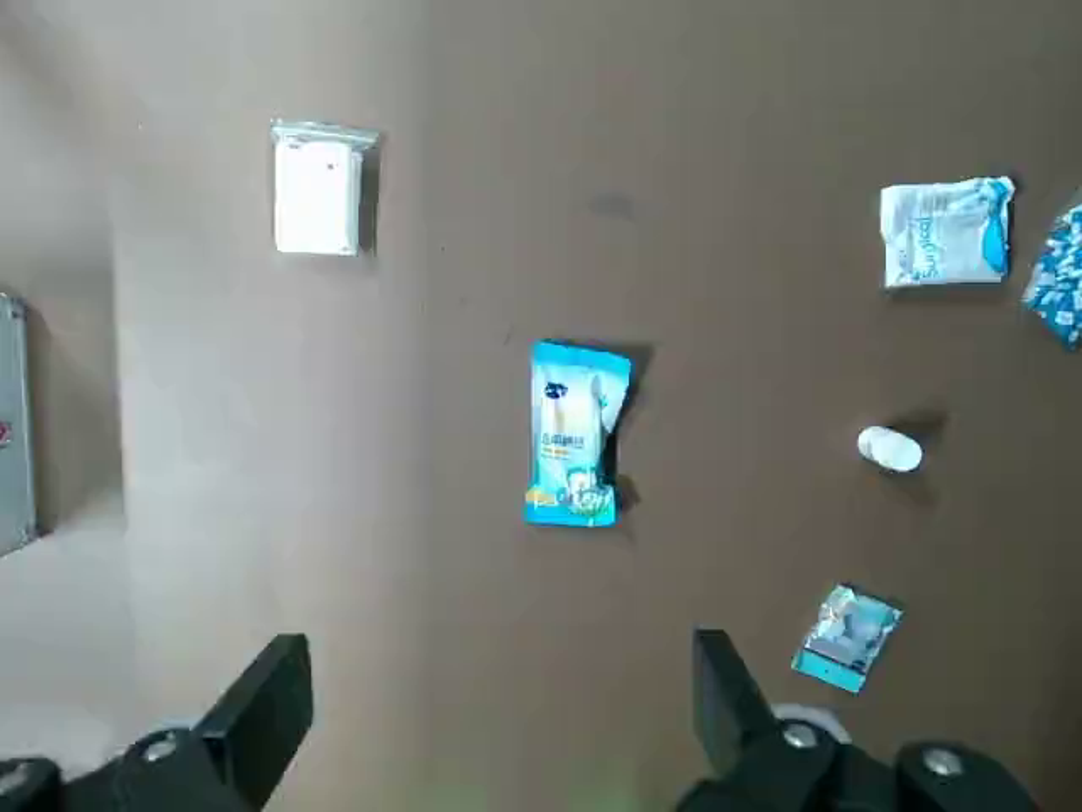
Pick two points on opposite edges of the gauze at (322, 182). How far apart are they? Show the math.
Actual span ~ 11.7 cm
Edge pixels: (320, 252), (325, 124)
Span in the image = sqrt((325 - 320)**2 + (252 - 124)**2) = 128 px
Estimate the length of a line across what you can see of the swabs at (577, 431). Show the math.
Actual span ~ 17.1 cm
Edge pixels: (572, 525), (582, 346)
Span in the image = sqrt((582 - 572)**2 + (525 - 346)**2) = 179 px
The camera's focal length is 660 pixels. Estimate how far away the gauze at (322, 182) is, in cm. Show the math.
Distance = focal length * actual span / span in the image = 660 * 11.7 / 128 = 60.3 cm
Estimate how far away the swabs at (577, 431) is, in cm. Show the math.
Distance = focal length * actual span / span in the image = 660 * 17.1 / 179 = 63.1 cm
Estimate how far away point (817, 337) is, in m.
0.612
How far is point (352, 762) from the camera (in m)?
0.693
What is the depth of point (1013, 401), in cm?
61.6
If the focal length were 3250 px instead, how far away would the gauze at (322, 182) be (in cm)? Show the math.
Distance = focal length * actual span / span in the image = 3250 * 11.7 / 128 = 297.1 cm
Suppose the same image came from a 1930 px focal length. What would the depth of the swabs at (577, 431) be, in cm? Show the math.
Distance = focal length * actual span / span in the image = 1930 * 17.1 / 179 = 184.4 cm
